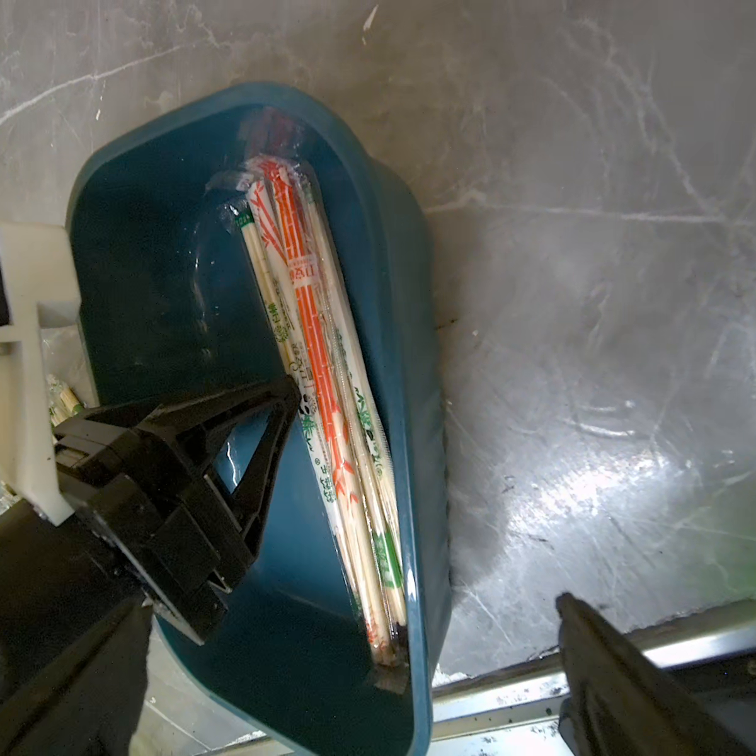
Query: Please state the horizontal and vertical adjustment that aligns the gripper's axis with the dark teal plastic tray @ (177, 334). Answer in cm.
Result: left 8.6 cm, up 0.7 cm
Query: What distance is the dark teal plastic tray from the camera at, in cm?
Result: approximately 22.4 cm
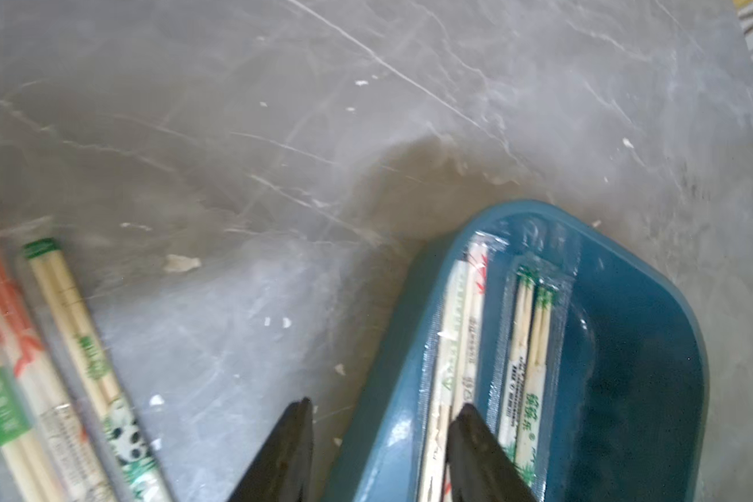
Query: Please state the horizontal and vertical adjustment that aligns the gripper's axis with the dark teal plastic tray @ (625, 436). Answer in cm.
Result: right 14.1 cm, down 11.4 cm
Query: What distance is the dark teal plastic tray from the camera at, in cm?
Result: approximately 21.4 cm
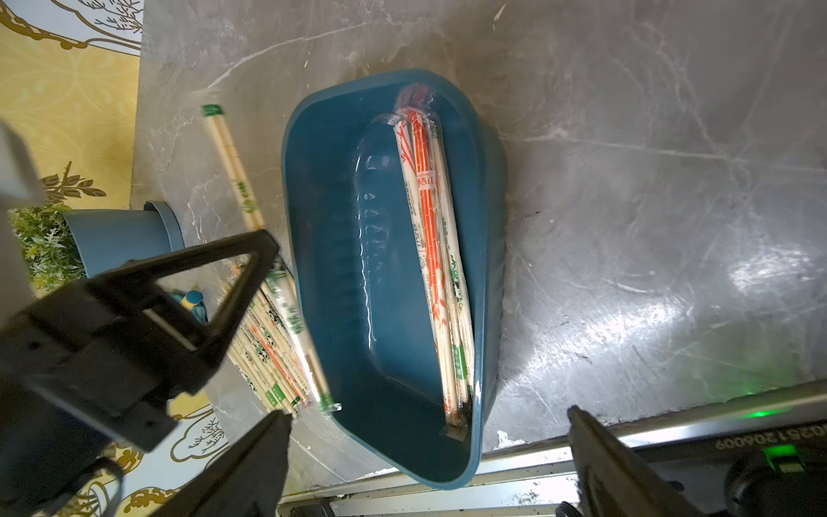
Query: What distance is the dark teal plastic tray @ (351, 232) from the camera at, in cm?
Result: approximately 26.0 cm
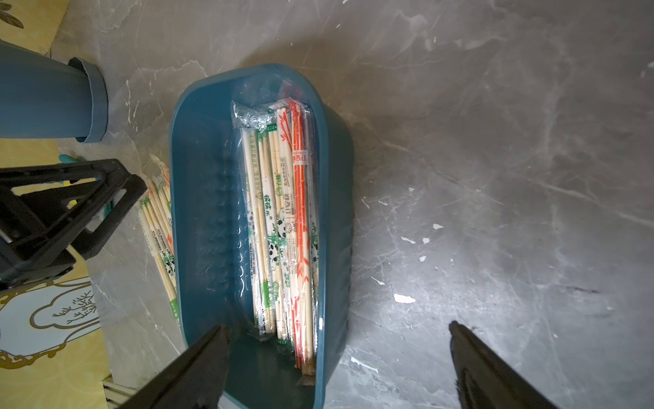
Query: What distance is the dark teal plastic tray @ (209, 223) from the camera at, in cm?
Result: approximately 23.2 cm
